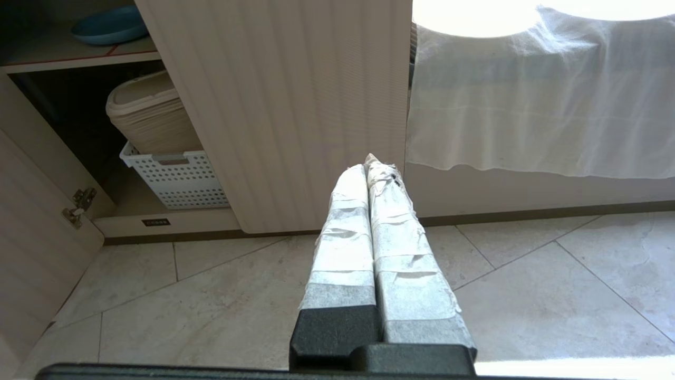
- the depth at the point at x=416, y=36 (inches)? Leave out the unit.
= 23.4
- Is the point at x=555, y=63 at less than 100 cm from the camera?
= Yes
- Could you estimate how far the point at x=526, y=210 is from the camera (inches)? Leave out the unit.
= 33.2
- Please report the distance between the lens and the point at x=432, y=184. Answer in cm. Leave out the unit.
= 76.7
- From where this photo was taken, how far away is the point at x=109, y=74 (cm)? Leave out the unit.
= 100.0
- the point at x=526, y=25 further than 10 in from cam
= Yes
